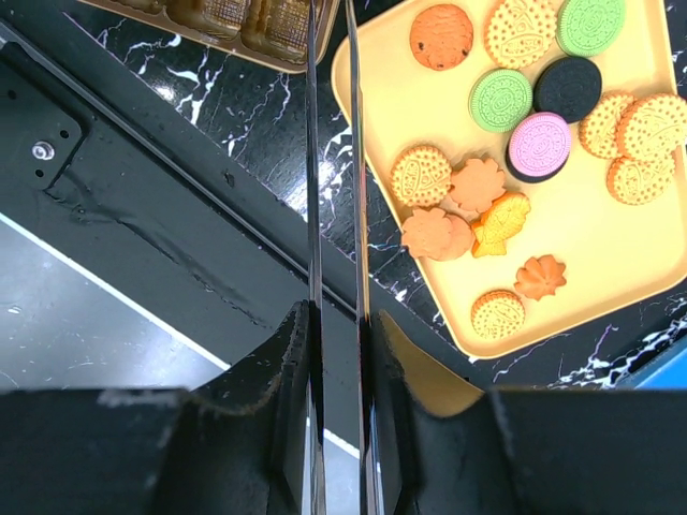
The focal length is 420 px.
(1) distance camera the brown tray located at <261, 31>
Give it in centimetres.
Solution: Around 28.0 centimetres.
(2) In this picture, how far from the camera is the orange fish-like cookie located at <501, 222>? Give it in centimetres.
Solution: It's 33.3 centimetres away.
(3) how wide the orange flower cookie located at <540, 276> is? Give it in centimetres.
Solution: roughly 4.0 centimetres
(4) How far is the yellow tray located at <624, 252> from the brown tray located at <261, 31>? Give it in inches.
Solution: My estimate is 13.5 inches.
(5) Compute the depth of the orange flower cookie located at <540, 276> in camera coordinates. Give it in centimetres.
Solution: The depth is 36.4 centimetres.
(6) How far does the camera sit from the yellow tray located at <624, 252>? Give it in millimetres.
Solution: It's 364 millimetres away.
